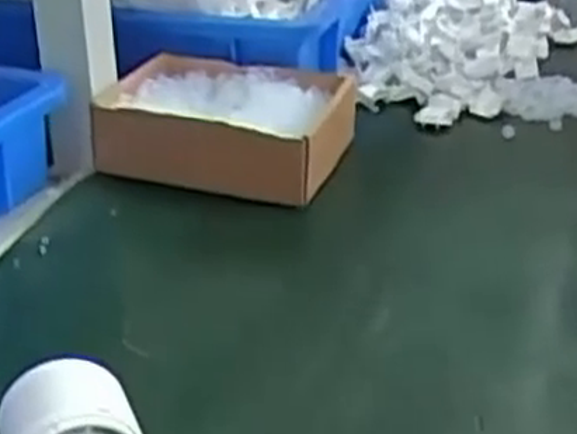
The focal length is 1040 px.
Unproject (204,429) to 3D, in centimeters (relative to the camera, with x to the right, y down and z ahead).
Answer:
(-4.3, 10.8, 52.3)

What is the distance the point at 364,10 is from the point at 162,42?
0.23 meters

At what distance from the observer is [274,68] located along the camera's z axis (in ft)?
2.74

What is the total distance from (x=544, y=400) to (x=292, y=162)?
0.907 ft

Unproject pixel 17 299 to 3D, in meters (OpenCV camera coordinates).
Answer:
(-0.164, 0.050, 0.622)

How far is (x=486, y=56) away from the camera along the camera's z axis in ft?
3.16

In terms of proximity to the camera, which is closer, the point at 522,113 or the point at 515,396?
the point at 515,396

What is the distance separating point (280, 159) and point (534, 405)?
283 millimetres

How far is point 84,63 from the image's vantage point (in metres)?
0.81

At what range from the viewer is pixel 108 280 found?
2.096ft

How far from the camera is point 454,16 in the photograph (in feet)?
3.47

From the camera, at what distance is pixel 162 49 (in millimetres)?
886

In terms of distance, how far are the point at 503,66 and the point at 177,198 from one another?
37.3 centimetres

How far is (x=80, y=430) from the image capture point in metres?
0.43

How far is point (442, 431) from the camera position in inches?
20.68

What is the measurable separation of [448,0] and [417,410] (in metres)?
0.67

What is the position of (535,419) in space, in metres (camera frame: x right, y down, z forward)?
(0.126, 0.103, 0.528)

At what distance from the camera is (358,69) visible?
94.9 centimetres

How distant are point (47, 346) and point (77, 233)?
0.471 feet
